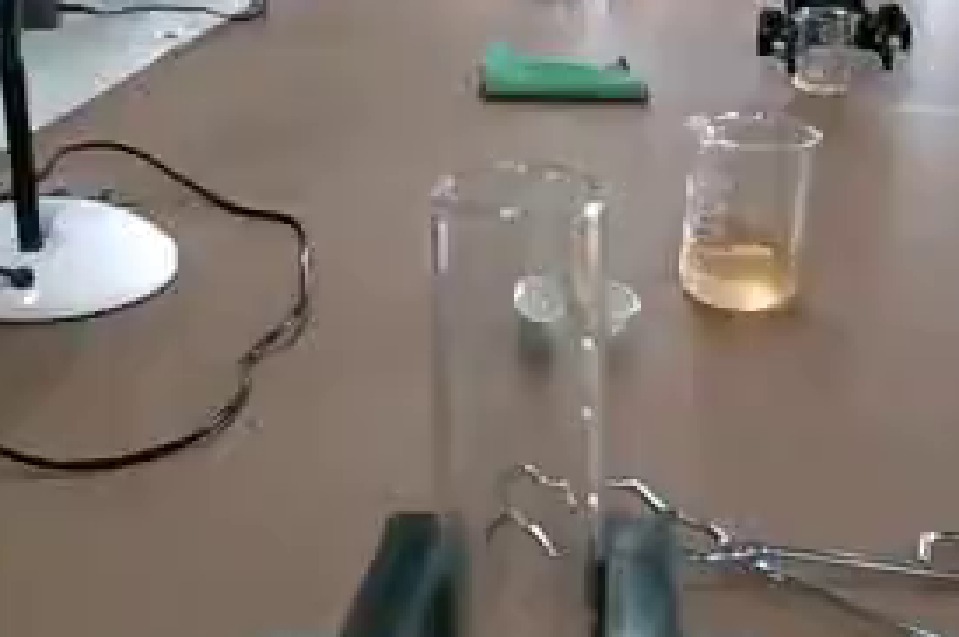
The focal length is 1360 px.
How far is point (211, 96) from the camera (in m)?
1.140
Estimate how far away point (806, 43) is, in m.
1.310
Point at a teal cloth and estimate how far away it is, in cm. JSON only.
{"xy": [516, 75], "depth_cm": 121.0}
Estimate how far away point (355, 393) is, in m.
0.642
